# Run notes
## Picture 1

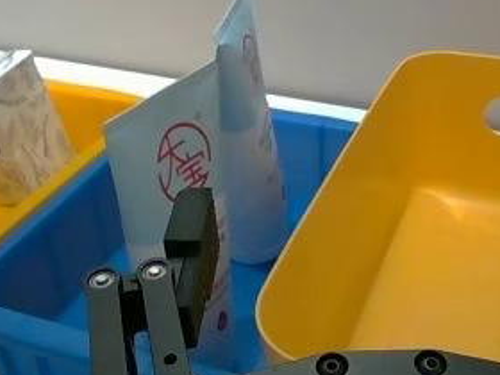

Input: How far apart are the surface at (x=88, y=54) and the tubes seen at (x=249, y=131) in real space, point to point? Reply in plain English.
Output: Straight-line distance, the surface at (x=88, y=54) to the tubes seen at (x=249, y=131): 38.7cm.
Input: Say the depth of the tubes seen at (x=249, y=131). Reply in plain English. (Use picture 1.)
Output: The tubes seen at (x=249, y=131) appears at a camera distance of 39.1cm.
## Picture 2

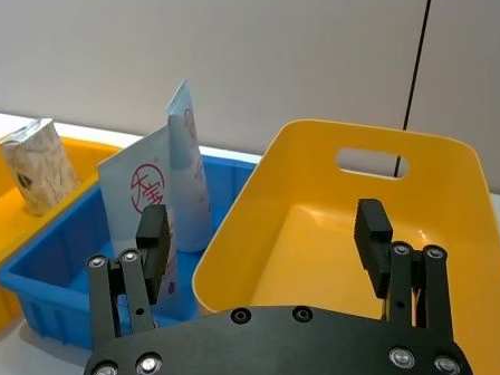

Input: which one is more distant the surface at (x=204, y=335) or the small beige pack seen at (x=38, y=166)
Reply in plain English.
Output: Between the surface at (x=204, y=335) and the small beige pack seen at (x=38, y=166), the more distant from the lens is the small beige pack seen at (x=38, y=166).
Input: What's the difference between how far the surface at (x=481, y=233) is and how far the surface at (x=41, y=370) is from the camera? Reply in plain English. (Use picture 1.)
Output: The surface at (x=481, y=233) sits deeper in the scene than the surface at (x=41, y=370), by 8.6cm.
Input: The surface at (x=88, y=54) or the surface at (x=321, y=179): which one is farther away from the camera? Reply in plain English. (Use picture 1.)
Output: Of the surface at (x=88, y=54) and the surface at (x=321, y=179), the camera is farther from the surface at (x=88, y=54).
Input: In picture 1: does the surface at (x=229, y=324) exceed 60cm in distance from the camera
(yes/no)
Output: No
